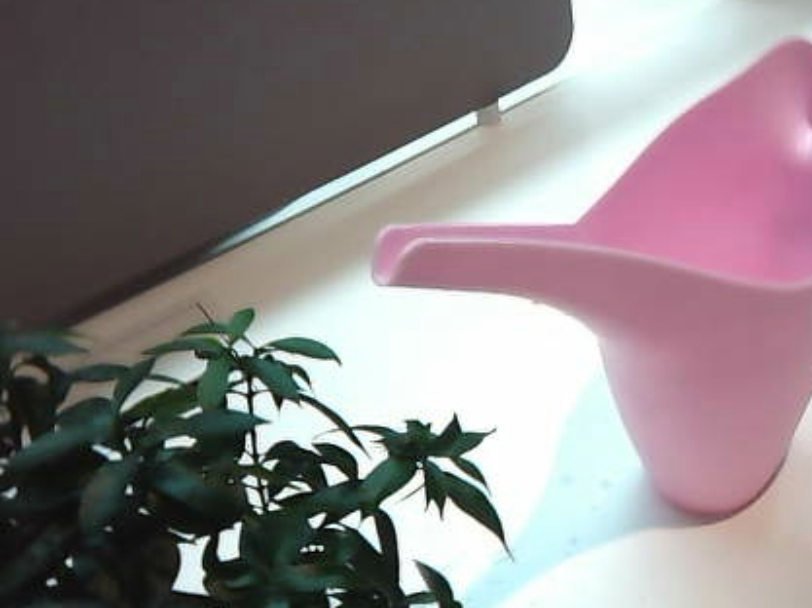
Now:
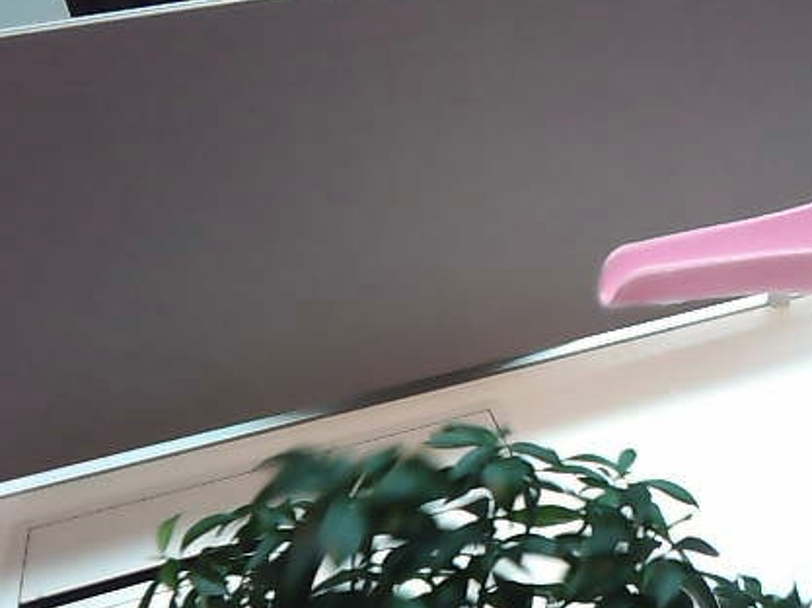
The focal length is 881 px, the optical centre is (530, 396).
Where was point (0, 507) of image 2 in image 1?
out of view
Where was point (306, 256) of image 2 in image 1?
out of view
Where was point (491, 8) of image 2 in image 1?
out of view
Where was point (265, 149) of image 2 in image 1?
out of view
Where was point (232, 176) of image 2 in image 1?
out of view
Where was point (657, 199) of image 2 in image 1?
[322, 29]
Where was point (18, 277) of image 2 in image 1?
out of view
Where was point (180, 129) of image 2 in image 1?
out of view
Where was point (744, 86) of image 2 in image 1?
out of view
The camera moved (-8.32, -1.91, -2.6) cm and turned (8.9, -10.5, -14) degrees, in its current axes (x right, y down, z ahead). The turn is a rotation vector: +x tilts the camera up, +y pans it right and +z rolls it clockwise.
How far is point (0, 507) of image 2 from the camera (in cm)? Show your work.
In image 1: out of view, so can't triangulate
Depth by eye ~ 73.1 cm
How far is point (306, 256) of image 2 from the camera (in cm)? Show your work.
In image 1: out of view, so can't triangulate
Depth by eye ~ 70.8 cm
